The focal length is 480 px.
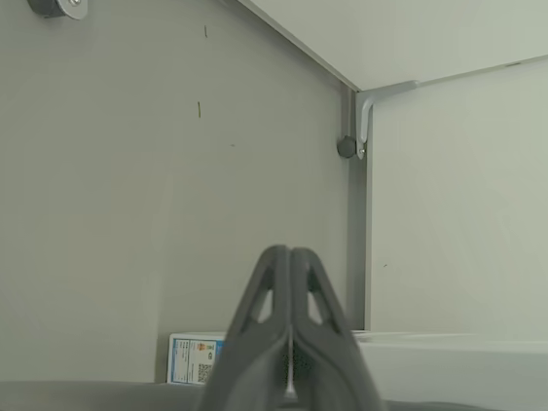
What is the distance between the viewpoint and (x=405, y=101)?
1.164 meters

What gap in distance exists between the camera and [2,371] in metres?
0.509

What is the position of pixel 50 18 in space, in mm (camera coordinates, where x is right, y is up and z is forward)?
(-261, 220, 563)

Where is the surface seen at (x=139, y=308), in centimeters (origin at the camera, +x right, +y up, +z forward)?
(-18.4, -14.2, 65.9)

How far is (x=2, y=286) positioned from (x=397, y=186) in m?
0.863

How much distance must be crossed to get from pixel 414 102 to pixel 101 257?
845 millimetres

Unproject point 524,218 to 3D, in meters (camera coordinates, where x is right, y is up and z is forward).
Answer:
(0.513, -0.027, 0.931)

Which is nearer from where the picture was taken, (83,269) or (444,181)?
(83,269)

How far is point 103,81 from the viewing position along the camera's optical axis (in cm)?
62.3

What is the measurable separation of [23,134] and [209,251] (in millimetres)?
332

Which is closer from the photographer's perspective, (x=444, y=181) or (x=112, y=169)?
(x=112, y=169)

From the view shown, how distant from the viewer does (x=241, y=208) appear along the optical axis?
842mm

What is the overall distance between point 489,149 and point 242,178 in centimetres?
55.4

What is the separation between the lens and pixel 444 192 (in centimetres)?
105.1

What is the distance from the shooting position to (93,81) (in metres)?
0.611

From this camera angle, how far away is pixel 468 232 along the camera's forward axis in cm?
99.8

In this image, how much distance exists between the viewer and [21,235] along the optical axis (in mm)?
532

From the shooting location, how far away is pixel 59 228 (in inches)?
22.34

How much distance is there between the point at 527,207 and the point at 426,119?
32.1 centimetres

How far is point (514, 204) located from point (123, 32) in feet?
2.623
